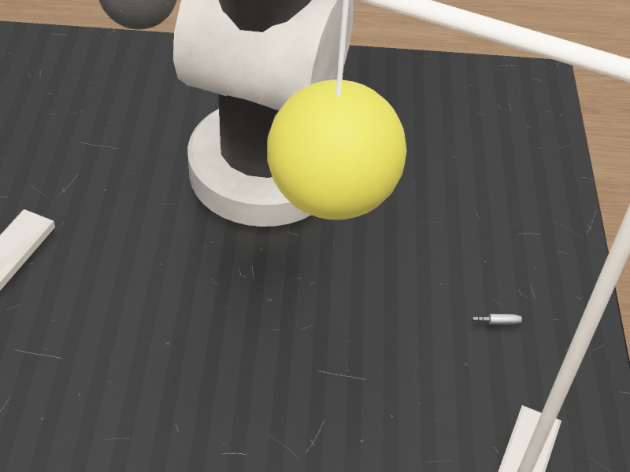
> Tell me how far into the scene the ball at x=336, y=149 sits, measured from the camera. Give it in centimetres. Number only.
46.4
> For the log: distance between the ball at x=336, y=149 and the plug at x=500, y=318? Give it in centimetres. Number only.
35.6
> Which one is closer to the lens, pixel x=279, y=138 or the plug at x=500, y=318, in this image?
pixel x=279, y=138
